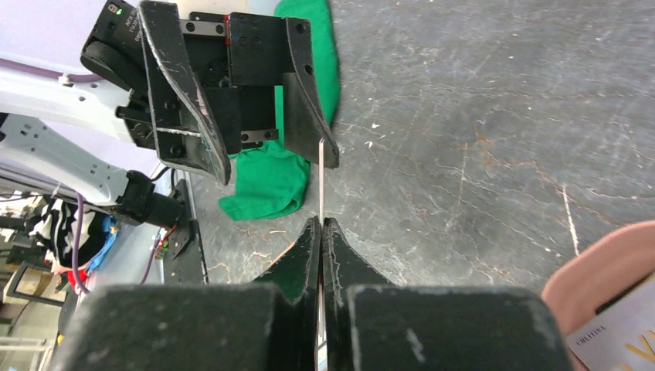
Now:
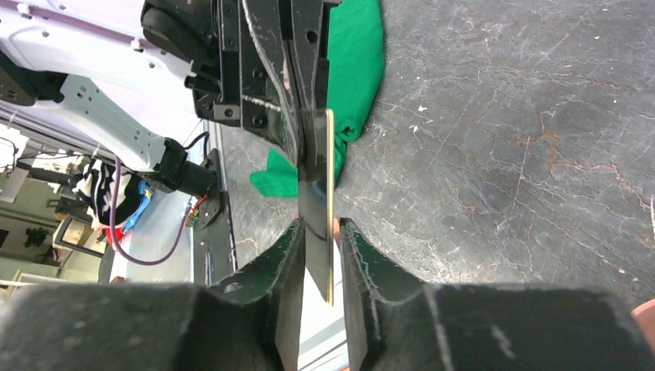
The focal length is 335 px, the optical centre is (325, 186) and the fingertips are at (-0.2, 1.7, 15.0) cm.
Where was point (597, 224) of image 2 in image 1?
[525, 212]
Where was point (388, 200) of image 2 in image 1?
[350, 211]
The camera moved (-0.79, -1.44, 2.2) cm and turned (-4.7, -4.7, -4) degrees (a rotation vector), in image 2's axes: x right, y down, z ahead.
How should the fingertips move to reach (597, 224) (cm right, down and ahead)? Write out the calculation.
Match in image 1: (525, 212)
Lens distortion: small
Without the rotation = (525, 212) rotated by (4.7, 4.7, 4) degrees = (562, 201)
Shift in x = 562 - 597 = -35 px
Pixels from centre = 562 - 325 = 237 px
Depth = (focal length × move right - pixels from centre × move ahead) / shift = (335 × (-0.79) - 237 × 2.2) / (-35) = (-264.65 - 521.4) / (-35) = -786.05 / (-35) = 22.5 cm
Right of the camera ≈ 18.5 cm
Down from the camera ≈ 2.6 cm
From the fingertips = (right, down, depth) - fingertips = (18.5, 2.6, 22.5) - (-0.2, 1.7, 15.0) = (18.7, 0.9, 7.5) cm
Between the fingers? no
